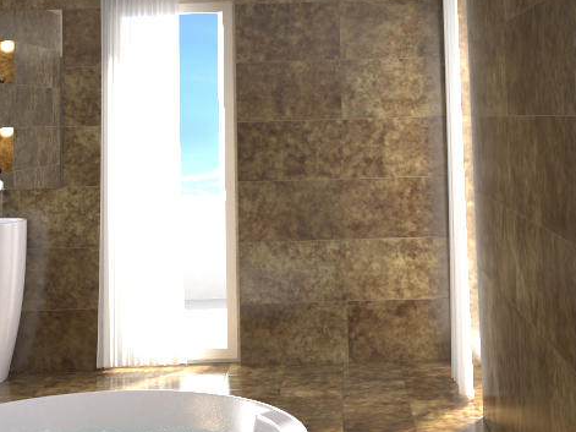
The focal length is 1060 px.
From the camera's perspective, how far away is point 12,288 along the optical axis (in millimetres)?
6259

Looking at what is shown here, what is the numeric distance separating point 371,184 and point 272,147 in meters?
0.63

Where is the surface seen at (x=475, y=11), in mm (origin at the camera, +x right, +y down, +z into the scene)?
(867, -936, 4798)

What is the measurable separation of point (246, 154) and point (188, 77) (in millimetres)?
16110

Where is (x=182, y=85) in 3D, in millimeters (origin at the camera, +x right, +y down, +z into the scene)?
(-2206, -2731, 22193)

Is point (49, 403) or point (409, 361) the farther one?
point (409, 361)

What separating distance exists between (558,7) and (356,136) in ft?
11.4

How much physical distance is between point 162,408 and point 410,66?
8.14ft

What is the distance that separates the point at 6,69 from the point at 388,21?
233 centimetres

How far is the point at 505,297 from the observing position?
14.2 feet

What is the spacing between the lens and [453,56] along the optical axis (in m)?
5.46

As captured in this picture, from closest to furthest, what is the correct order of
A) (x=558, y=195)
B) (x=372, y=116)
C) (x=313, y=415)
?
(x=558, y=195) < (x=313, y=415) < (x=372, y=116)

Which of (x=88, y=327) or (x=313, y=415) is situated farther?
(x=88, y=327)

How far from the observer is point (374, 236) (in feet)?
21.2

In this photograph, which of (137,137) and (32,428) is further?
(137,137)

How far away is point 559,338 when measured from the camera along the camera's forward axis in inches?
129

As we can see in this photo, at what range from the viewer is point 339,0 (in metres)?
6.33

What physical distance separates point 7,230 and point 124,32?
1312mm

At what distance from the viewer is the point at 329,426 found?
190 inches

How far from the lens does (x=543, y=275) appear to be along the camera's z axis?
11.4 ft

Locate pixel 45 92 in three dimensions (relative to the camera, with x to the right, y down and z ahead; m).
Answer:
(-1.46, -0.75, 6.46)

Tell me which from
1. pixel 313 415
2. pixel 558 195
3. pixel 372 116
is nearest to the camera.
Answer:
pixel 558 195

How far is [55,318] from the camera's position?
21.6 ft
